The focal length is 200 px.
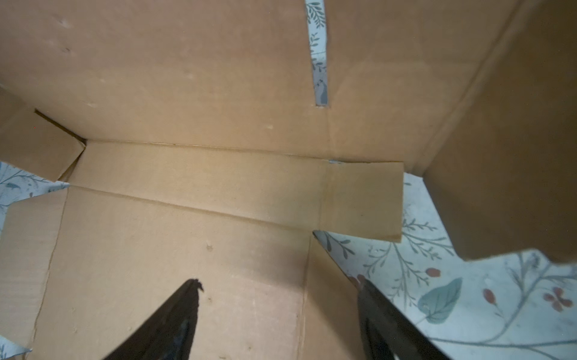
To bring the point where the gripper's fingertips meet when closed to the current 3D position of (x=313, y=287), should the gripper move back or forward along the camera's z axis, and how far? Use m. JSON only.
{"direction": "forward", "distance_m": 0.054}

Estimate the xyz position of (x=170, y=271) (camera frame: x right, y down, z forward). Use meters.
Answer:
(-0.094, 0.079, 0.178)

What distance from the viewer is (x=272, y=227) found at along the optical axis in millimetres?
162

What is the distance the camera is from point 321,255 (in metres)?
0.151

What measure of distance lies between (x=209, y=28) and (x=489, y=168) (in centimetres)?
12.2

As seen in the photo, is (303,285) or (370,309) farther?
(303,285)

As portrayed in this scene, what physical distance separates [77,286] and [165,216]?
118 mm

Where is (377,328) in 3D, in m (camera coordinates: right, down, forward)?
(0.039, 0.057, 0.080)

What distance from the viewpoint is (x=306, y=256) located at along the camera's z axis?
0.153 m

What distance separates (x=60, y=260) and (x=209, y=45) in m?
0.271

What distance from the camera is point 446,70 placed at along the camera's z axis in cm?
7.6

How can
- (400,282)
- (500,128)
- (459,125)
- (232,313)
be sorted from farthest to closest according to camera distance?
(232,313)
(400,282)
(459,125)
(500,128)

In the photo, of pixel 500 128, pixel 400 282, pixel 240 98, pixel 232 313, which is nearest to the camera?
pixel 500 128

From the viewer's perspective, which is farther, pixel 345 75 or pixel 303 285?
pixel 303 285

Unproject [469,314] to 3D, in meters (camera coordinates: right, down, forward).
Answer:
(0.120, 0.081, 0.126)

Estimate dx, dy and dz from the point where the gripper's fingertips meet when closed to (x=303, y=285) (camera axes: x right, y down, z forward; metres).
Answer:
(0.020, 0.027, 0.057)

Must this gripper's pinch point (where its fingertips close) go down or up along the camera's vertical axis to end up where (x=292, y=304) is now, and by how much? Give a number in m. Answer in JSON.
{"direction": "down", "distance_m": 0.040}

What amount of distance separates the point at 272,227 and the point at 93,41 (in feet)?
0.493

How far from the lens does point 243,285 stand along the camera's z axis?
0.161 metres

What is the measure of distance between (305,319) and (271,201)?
8.4 centimetres

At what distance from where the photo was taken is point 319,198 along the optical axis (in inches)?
6.13

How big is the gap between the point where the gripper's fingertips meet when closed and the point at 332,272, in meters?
0.068

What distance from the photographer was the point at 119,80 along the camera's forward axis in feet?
0.419

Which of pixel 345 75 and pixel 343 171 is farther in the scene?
pixel 343 171

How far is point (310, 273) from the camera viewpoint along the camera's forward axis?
0.495 ft

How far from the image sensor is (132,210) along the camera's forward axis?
0.199 m

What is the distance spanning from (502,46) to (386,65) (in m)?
0.032
